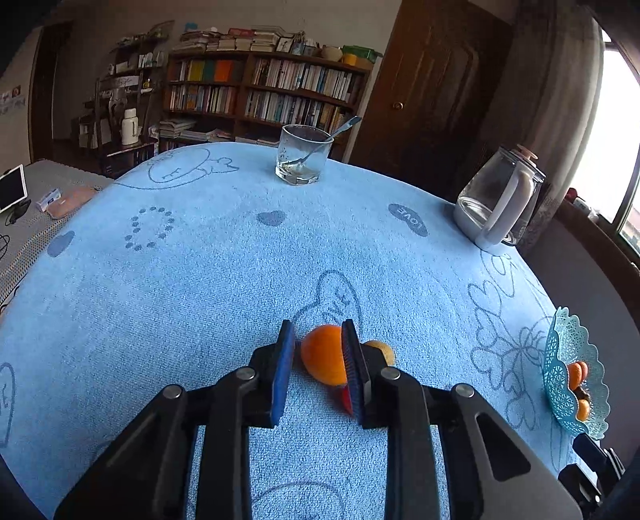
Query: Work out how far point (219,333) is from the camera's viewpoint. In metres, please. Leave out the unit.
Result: 0.15
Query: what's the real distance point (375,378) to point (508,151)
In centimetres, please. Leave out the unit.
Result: 44
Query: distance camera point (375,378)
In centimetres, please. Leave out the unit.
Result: 8
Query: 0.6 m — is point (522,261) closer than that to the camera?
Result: yes
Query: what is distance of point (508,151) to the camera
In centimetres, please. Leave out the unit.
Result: 29
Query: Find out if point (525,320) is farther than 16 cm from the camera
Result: yes
